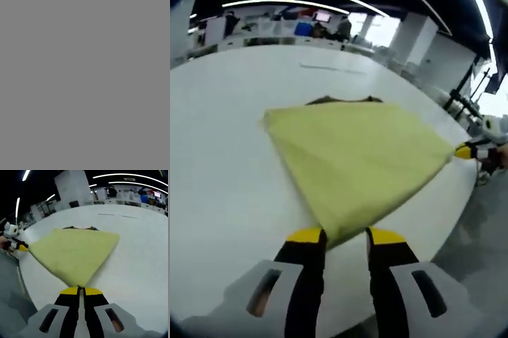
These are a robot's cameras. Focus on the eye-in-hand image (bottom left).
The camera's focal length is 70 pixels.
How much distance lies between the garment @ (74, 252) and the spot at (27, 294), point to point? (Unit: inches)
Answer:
approximately 7 inches
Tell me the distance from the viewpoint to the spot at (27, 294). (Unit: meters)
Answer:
approximately 0.13 meters
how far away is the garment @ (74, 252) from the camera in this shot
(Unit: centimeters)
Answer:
approximately 19 centimeters
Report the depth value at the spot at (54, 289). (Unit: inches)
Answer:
approximately 5 inches
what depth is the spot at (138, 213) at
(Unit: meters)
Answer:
approximately 0.40 meters
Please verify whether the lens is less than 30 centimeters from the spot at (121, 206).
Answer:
no
